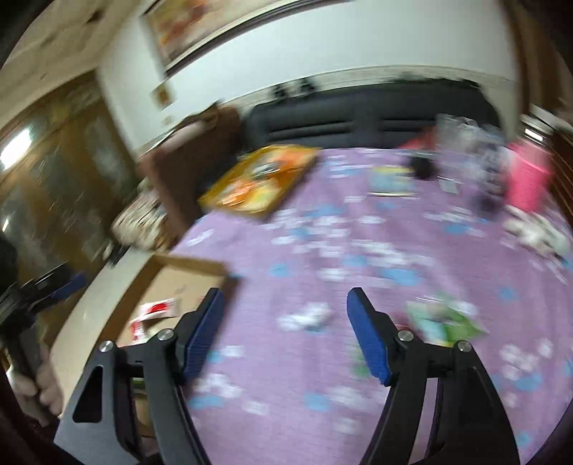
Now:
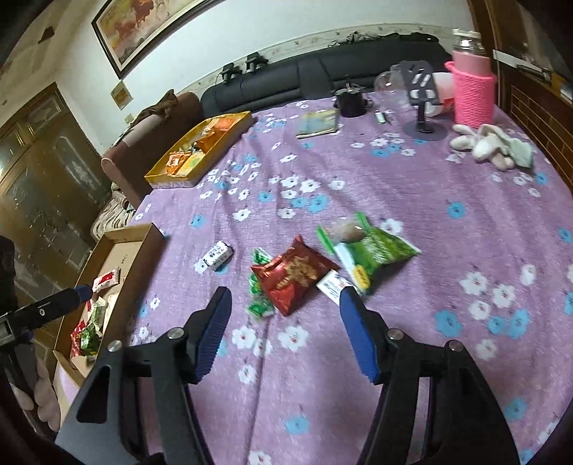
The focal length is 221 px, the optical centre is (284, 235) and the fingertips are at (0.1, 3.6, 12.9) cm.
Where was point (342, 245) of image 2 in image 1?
[434, 323]
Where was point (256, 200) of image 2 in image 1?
[345, 262]
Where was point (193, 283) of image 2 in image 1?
[285, 339]
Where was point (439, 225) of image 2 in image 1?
[496, 308]
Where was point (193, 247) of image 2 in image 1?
[278, 299]
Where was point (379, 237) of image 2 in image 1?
[458, 318]
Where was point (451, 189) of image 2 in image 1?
[506, 274]
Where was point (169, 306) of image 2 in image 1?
[257, 359]
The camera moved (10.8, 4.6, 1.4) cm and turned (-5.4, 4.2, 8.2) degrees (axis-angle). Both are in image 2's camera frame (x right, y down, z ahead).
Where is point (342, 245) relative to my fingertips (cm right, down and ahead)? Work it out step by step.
In image 1: (434, 323)
Lens distortion: too large to triangulate
Depth by eye ≈ 19.3 cm
Right of the camera = (x - centre x) * depth / focal length = (342 - 284) * 19.3 / 221 = 5.1 cm
Down from the camera = (y - centre y) * depth / focal length = (245 - 235) * 19.3 / 221 = 0.9 cm
Offset = (right, down, depth) - fingertips = (5.1, 0.9, 19.3) - (0.1, 3.6, 12.9) = (5.0, -2.7, 6.4) cm
Between the fingers? no
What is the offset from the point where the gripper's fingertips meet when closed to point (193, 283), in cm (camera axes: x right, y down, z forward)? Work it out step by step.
In image 1: (285, 339)
Lens distortion: too large to triangulate
Depth by eye ≈ 24.8 cm
Right of the camera ≈ -11.1 cm
Down from the camera ≈ 5.8 cm
Offset = (right, down, depth) - fingertips = (-11.1, 5.8, 24.8) - (0.1, 3.6, 12.9) = (-11.2, 2.2, 11.9) cm
Between the fingers? no
